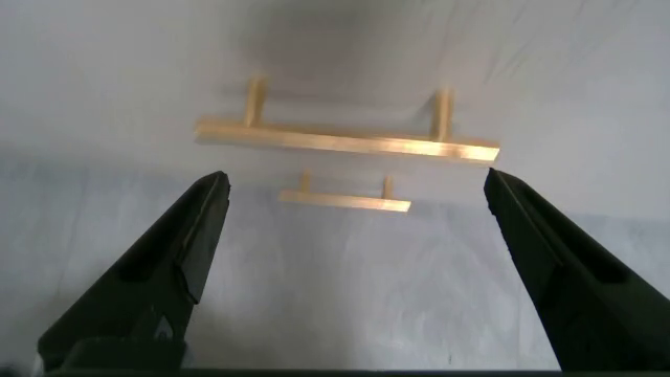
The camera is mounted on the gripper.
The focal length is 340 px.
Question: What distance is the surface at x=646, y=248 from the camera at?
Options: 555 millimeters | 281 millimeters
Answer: 555 millimeters

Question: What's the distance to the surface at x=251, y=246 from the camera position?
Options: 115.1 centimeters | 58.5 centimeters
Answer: 58.5 centimeters

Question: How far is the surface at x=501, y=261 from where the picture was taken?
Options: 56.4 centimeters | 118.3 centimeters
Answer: 56.4 centimeters

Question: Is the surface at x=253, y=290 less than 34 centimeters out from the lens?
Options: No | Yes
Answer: No

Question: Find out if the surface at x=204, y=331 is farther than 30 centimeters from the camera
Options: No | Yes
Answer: Yes

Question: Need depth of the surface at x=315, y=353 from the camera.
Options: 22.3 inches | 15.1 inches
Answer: 22.3 inches

